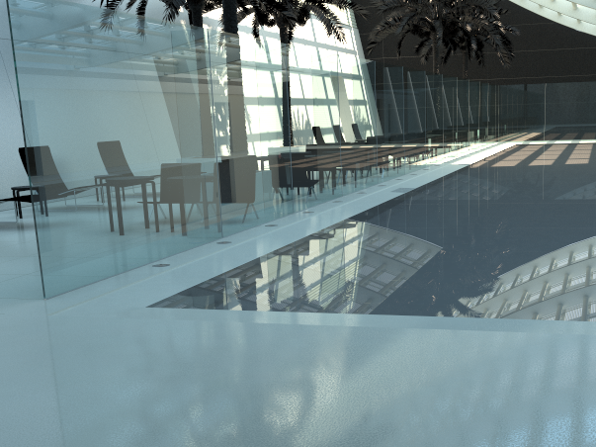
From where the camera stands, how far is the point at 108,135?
9105mm

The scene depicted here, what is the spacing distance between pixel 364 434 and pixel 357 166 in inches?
553

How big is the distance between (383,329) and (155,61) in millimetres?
5066

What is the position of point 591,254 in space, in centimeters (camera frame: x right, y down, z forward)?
(326, 34, 944)

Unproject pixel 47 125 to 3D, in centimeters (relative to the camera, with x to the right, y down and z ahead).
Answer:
(-225, -86, 816)

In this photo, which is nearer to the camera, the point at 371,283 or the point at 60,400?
the point at 60,400

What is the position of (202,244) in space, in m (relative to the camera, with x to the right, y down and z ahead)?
(-1.21, 0.28, 11.10)

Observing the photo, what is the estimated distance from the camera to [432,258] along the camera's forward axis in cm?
963

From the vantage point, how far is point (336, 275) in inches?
349

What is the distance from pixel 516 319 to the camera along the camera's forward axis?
6591 mm

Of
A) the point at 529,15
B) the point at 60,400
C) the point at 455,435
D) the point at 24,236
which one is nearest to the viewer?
the point at 455,435

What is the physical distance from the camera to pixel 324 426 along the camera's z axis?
4.34 m

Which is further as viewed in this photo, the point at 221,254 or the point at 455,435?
the point at 221,254

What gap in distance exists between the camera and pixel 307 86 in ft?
49.4

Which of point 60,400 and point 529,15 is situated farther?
point 529,15

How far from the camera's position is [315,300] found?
769cm

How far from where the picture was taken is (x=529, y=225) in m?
12.0

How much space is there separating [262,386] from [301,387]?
242mm

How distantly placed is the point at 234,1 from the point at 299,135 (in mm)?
2415

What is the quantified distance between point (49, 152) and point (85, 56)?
115 centimetres

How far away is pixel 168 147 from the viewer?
33.9 feet

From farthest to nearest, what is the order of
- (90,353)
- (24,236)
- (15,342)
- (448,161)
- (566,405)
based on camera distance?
1. (448,161)
2. (24,236)
3. (15,342)
4. (90,353)
5. (566,405)

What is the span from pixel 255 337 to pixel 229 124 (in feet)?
20.1
